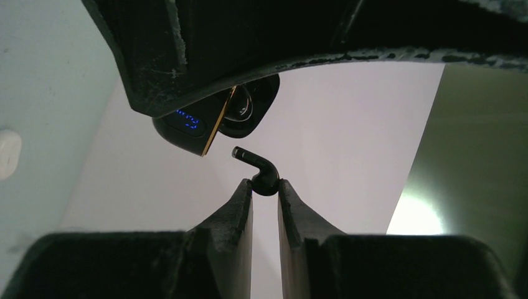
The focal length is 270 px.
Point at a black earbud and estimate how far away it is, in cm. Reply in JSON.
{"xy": [264, 180], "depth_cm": 13.8}
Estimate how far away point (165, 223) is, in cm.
71.9
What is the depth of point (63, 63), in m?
0.410
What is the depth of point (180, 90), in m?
0.091
